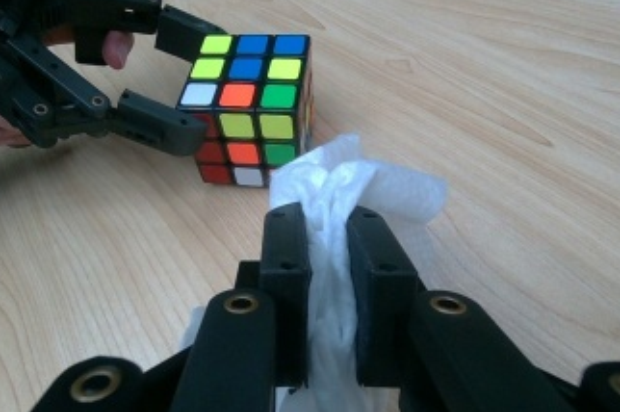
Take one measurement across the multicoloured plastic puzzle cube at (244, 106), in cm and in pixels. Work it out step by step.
Actual span ≈ 7.5 cm
Edges: (244, 35), (244, 185)
Span in pixels = 185 - 35 = 150 px
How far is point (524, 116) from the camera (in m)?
0.22
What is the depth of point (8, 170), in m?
0.30
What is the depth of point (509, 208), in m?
0.19
